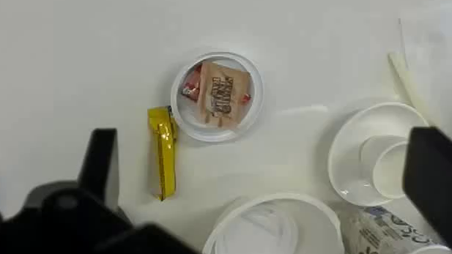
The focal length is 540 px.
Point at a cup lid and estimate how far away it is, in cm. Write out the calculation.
Pixel: (188, 117)
Opposite edges: (170, 97), (261, 97)
Size in pixels = 261 - 170 = 91 px
Actual size ~ 9.1 cm
Depth = focal length * actual size / size in pixels = 540 * 9.1 / 91 = 54.0 cm
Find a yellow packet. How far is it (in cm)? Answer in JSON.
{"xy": [165, 156], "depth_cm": 52.3}
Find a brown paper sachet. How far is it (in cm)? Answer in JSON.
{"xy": [224, 95], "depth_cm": 50.9}
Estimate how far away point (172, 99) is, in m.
0.52
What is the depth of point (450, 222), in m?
0.14
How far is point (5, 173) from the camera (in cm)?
51.7
